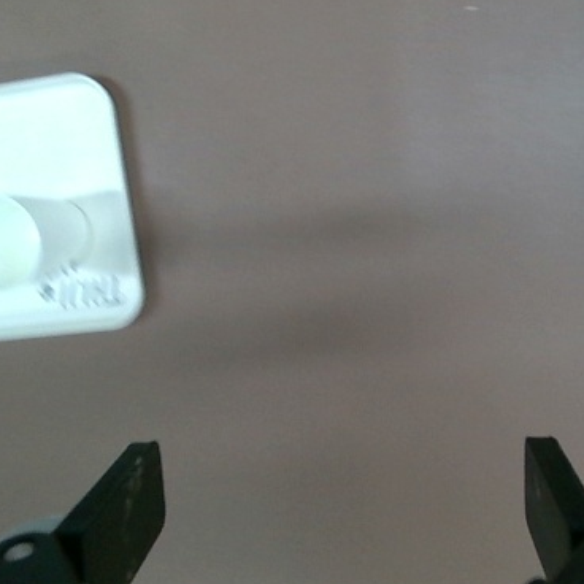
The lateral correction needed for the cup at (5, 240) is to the left.
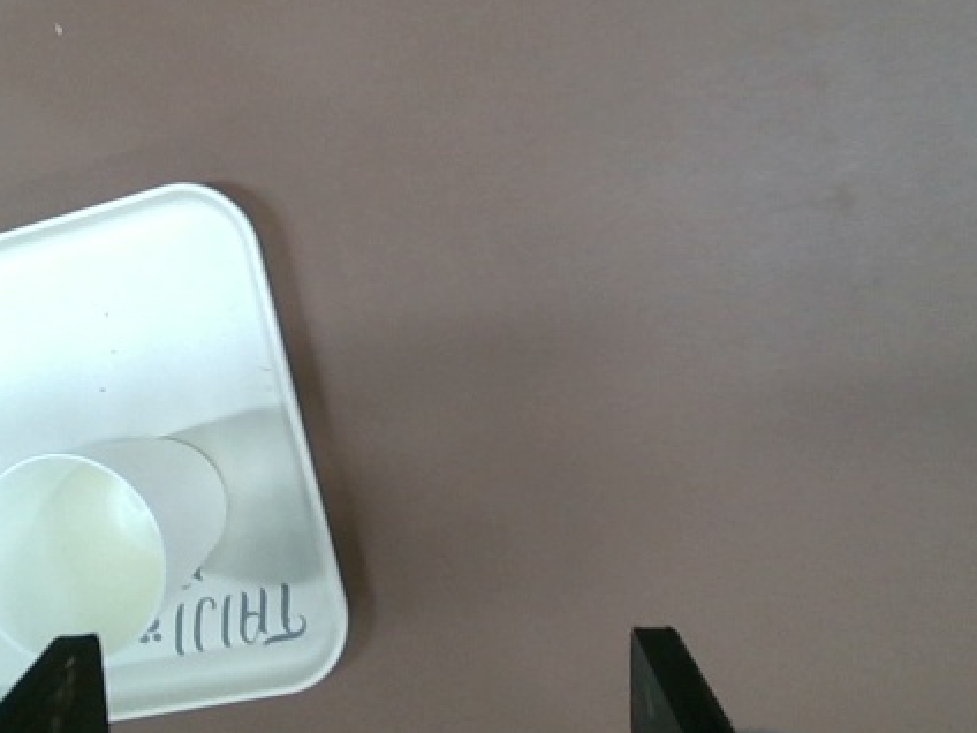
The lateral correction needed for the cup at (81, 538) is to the left.
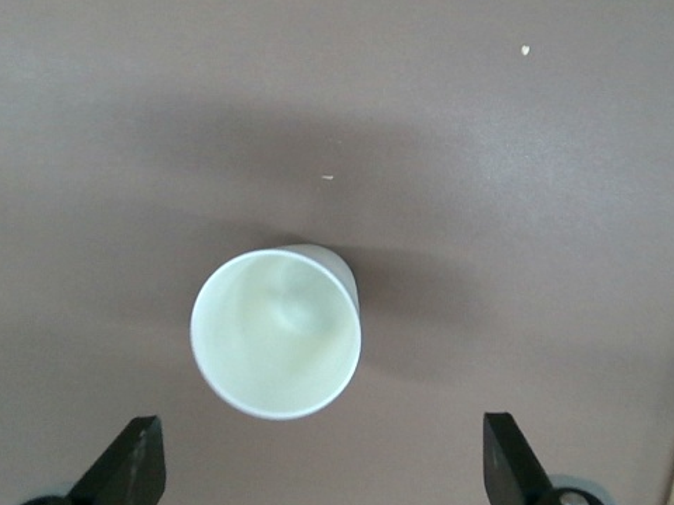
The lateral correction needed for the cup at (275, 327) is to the left.
